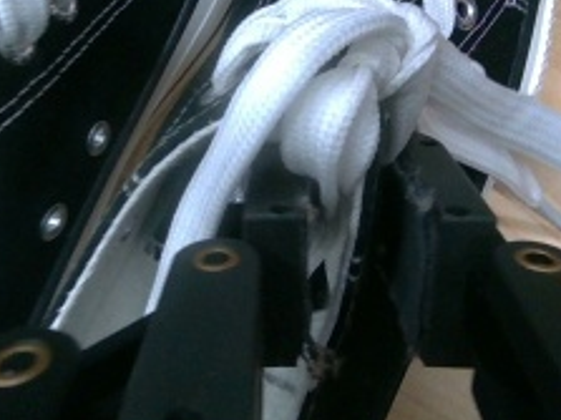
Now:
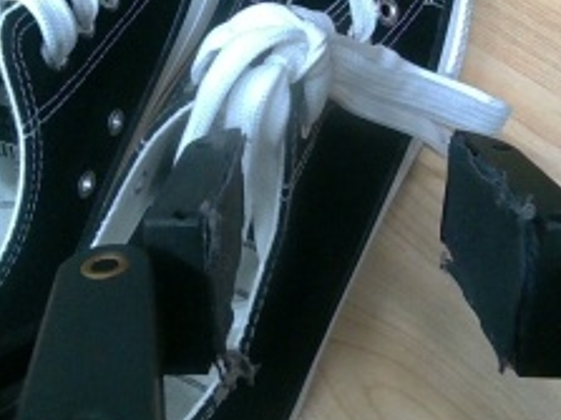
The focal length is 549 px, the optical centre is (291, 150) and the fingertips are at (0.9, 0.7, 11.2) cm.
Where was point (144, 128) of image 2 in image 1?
[136, 152]
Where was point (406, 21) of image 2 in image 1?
[485, 25]
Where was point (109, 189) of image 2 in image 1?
[86, 230]
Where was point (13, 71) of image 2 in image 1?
out of view
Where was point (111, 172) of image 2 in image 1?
[88, 206]
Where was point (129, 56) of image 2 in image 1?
[121, 51]
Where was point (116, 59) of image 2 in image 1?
[104, 53]
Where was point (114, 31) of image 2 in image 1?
[103, 16]
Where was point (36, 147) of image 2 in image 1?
out of view
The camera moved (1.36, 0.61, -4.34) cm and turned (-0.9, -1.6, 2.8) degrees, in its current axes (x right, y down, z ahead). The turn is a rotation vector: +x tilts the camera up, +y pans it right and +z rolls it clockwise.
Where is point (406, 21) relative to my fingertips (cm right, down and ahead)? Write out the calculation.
Match in image 1: (485, 25)
Lens distortion: small
Without the rotation = (485, 25) rotated by (0.9, 1.6, -2.8) degrees = (497, 5)
Parallax in x = 497 - 406 = 91 px
Pixels from centre = 497 - 291 = 206 px
Depth = (focal length * move right - pixels from centre * move ahead) / parallax = (549 * 1.36 - 206 * (-4.34)) / 91 = (746.64 - (-894.04)) / 91 = 1640.68 / 91 = 18.0 cm
Right of the camera = (x - centre x) * depth / focal length = (406 - 291) * 18.0 / 549 = 3.8 cm
Down from the camera = (y - centre y) * depth / focal length = (21 - 150) * 18.0 / 549 = -4.2 cm
From the fingertips = (right, down, depth) - fingertips = (3.8, -4.2, 18.0) - (0.9, 0.7, 11.2) = (2.9, -4.9, 6.8) cm
If I closed now, would that point be between the fingertips? no
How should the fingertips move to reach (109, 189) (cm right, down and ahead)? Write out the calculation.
Match in image 1: (86, 230)
Lens distortion: small
Without the rotation = (86, 230) rotated by (0.9, 1.6, -2.8) degrees = (108, 230)
Parallax in y = 230 - 189 = 41 px
Pixels from centre = 230 - 150 = 80 px
Depth = (focal length * move down - pixels from centre * move ahead) / parallax = (549 * 0.61 - 80 * (-4.34)) / 41 = (334.89 - (-347.2)) / 41 = 682.09 / 41 = 16.6 cm
Right of the camera = (x - centre x) * depth / focal length = (109 - 291) * 16.6 / 549 = -5.5 cm
Down from the camera = (y - centre y) * depth / focal length = (189 - 150) * 16.6 / 549 = 1.2 cm
From the fingertips = (right, down, depth) - fingertips = (-5.5, 1.2, 16.6) - (0.9, 0.7, 11.2) = (-6.4, 0.5, 5.4) cm
If I closed now, would that point be between the fingertips? no
